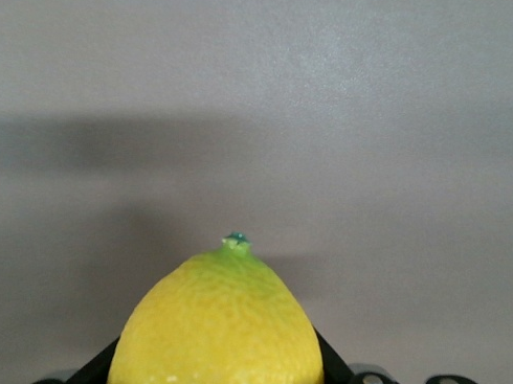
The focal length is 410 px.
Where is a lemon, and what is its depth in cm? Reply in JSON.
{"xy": [217, 357], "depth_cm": 9.5}
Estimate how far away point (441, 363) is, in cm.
25.7
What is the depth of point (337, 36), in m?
0.213
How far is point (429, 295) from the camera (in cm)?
24.6
